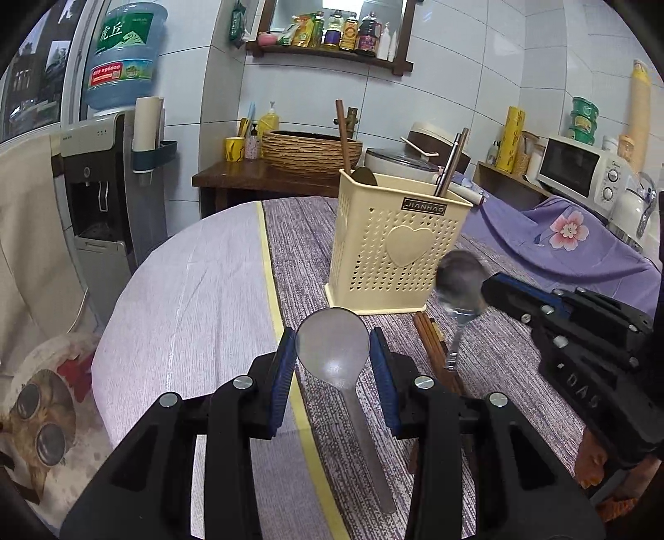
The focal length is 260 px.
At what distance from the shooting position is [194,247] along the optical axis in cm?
36.6

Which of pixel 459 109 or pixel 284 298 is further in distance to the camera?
pixel 459 109

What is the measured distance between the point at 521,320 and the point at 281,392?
12.9cm

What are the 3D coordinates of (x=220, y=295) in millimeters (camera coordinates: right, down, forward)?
(-137, 32, 290)

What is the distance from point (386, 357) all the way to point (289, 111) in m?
1.235

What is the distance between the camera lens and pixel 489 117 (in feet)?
3.351

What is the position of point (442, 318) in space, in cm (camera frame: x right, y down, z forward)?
(14.9, 6.7, 31.9)

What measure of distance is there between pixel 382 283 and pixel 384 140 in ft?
3.523

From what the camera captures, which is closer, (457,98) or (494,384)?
(494,384)

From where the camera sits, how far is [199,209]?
87.2cm

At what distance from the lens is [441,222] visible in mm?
249

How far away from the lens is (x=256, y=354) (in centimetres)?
23.0

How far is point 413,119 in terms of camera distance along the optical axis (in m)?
1.065

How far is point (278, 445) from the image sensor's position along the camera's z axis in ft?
0.520

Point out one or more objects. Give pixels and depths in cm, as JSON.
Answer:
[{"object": "wooden spoon", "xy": [345, 137], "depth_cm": 25.3}, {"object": "tablecloth", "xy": [307, 249], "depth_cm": 41.5}, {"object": "holder", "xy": [394, 241], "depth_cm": 25.2}]

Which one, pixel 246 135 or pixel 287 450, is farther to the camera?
pixel 246 135

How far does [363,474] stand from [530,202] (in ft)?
4.231

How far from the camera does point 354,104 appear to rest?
40.33 inches
